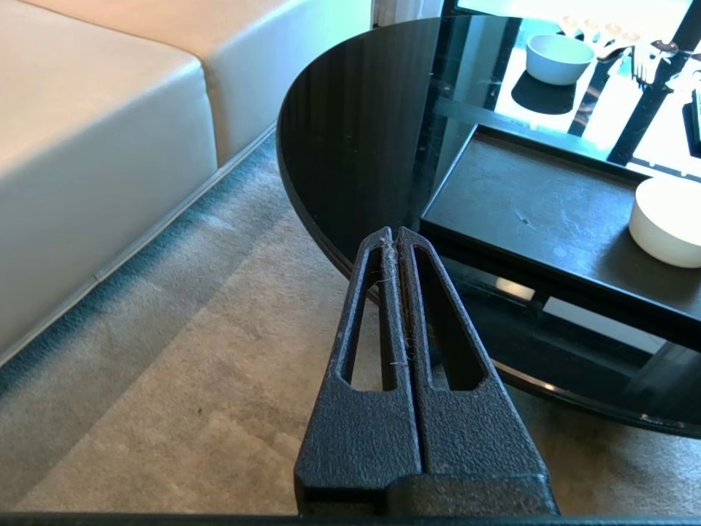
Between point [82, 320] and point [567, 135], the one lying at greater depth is point [82, 320].
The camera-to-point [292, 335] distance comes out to 0.972 meters.
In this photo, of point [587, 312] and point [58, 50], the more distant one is point [58, 50].
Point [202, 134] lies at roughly 1.002 meters from the camera.
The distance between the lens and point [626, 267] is 0.526 meters.
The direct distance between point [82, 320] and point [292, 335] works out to 0.427 meters.
